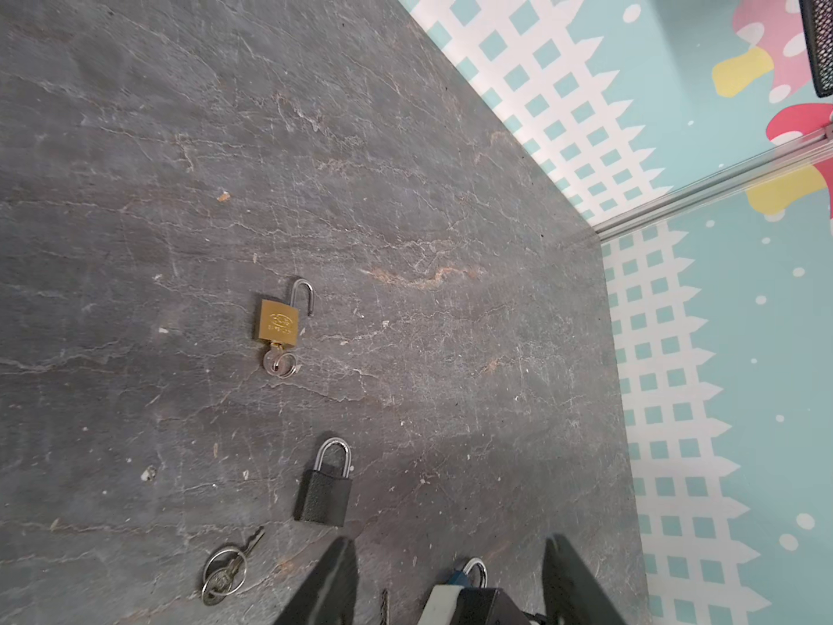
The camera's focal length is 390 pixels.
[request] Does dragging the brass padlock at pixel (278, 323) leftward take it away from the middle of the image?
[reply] yes
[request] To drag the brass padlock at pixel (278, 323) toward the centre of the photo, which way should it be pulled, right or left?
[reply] right
